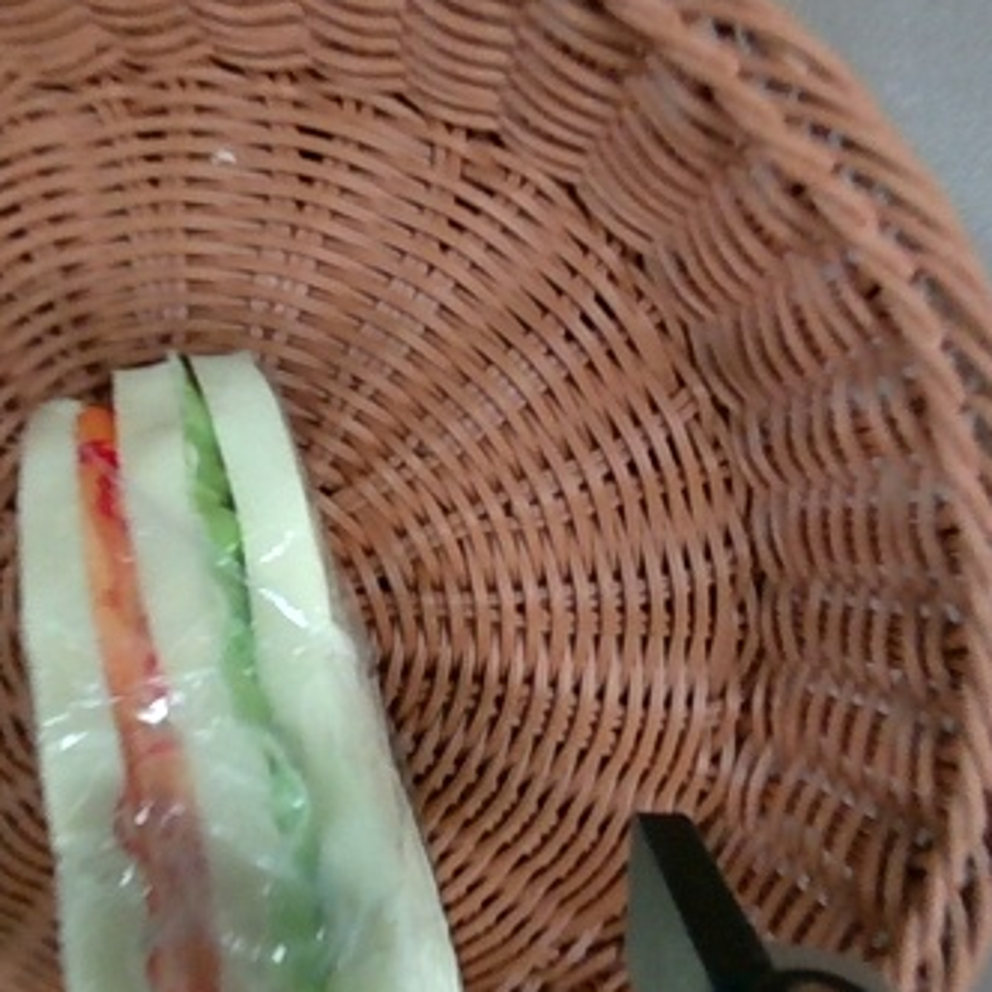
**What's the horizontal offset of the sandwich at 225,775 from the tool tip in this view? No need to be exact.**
1 cm to the left.

